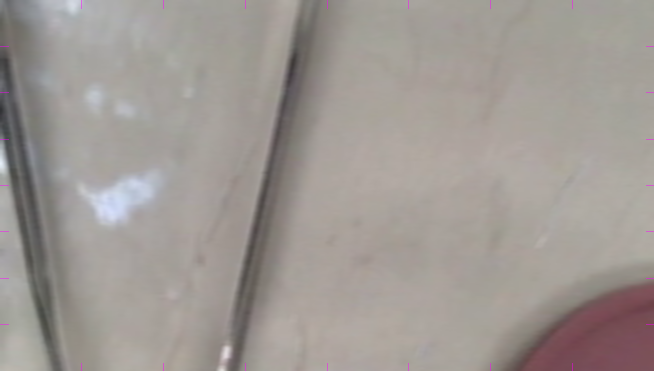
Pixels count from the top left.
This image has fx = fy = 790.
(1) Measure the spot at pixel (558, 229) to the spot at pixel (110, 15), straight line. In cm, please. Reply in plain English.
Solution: Just about 16.4cm.
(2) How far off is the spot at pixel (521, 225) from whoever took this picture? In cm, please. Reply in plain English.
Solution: I'd estimate 27.3cm.
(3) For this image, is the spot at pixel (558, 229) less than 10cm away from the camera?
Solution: No
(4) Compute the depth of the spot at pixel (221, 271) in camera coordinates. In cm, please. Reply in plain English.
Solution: That's 25.3cm.
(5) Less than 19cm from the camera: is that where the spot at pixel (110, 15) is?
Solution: No
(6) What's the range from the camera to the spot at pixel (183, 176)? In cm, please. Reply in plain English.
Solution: Estimated at 25.3cm.
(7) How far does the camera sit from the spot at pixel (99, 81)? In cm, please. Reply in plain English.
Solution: Close to 25.1cm.
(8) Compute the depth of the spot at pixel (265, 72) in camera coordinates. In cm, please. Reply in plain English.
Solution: Estimated at 26.1cm.
